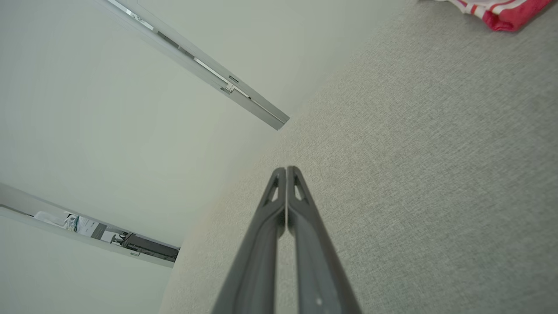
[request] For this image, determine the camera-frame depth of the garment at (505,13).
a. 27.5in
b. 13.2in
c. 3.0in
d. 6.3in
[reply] d
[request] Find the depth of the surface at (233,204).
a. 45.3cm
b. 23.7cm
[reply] a
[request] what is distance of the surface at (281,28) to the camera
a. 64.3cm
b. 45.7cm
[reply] a
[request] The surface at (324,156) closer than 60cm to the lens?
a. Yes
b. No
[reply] a
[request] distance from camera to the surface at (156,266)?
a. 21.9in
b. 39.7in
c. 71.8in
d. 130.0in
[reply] b
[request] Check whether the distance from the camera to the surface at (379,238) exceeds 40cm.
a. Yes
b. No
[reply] b
